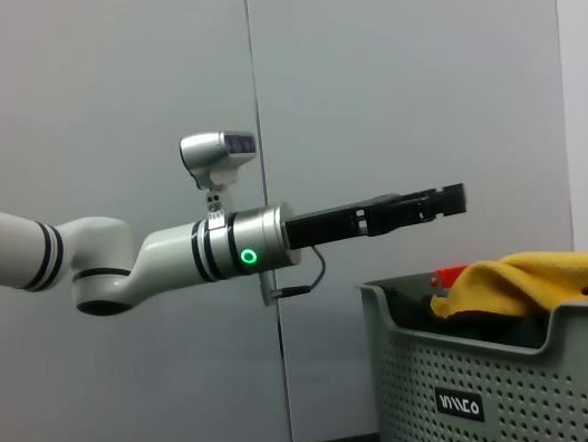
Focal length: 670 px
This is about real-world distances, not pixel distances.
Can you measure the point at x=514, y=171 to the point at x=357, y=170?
about 20.8 centimeters

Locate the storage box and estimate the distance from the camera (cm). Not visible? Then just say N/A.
x=516, y=394, 49.3 centimeters

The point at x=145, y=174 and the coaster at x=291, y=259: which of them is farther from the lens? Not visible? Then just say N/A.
N/A

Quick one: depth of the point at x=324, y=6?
about 81.8 centimeters

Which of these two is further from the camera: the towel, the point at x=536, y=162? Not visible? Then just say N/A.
the point at x=536, y=162

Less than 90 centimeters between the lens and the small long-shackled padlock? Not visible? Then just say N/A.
N/A

